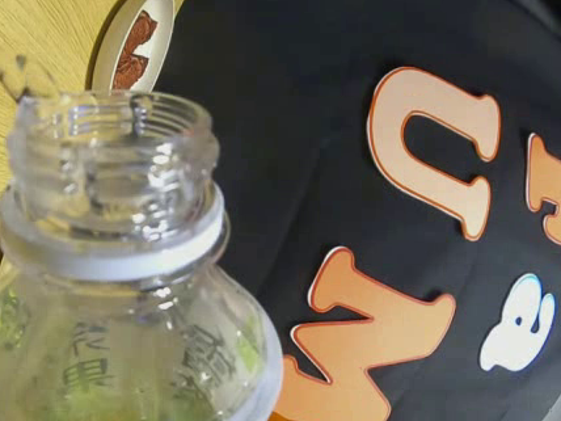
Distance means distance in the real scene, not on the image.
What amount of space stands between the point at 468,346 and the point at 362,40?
25.78 inches

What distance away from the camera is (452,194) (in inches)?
28.45

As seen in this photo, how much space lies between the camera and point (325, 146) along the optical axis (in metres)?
0.688

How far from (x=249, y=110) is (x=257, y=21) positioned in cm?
20.9

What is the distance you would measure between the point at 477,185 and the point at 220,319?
76.5 centimetres

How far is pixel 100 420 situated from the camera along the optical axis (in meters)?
0.065

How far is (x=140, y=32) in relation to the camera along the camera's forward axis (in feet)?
1.473

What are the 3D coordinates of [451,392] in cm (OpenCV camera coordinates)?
(35.5, 36.9, 69.5)

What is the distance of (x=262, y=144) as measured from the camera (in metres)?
0.667

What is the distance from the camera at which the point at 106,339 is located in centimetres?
6.9

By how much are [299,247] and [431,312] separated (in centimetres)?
27.1

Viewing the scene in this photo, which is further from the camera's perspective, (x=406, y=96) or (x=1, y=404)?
(x=406, y=96)

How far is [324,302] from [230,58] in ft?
1.549

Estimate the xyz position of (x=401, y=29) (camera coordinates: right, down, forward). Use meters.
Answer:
(0.273, -0.394, 0.770)

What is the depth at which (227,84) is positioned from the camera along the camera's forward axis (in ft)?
2.215

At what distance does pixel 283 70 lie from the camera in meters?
0.701

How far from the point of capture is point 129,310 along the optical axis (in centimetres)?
7.1

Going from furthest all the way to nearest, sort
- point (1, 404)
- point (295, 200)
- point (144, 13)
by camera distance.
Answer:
1. point (295, 200)
2. point (144, 13)
3. point (1, 404)

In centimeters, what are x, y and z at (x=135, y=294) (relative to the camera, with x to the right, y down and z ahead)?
(-2.4, 1.7, 6.9)

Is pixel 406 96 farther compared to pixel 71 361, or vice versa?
pixel 406 96

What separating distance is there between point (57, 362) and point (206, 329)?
29 millimetres

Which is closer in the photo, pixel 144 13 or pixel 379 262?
pixel 144 13

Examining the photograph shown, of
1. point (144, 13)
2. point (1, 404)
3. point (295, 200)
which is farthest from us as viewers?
point (295, 200)
